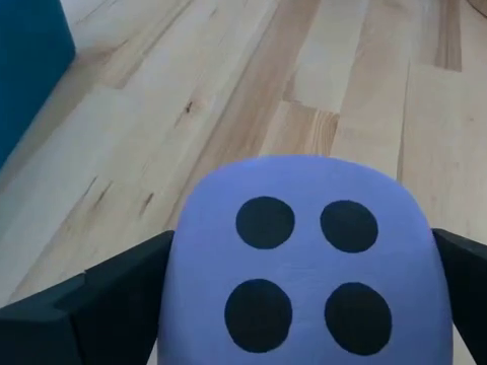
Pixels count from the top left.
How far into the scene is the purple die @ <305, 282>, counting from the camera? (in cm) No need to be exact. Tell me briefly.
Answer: 9 cm or so.
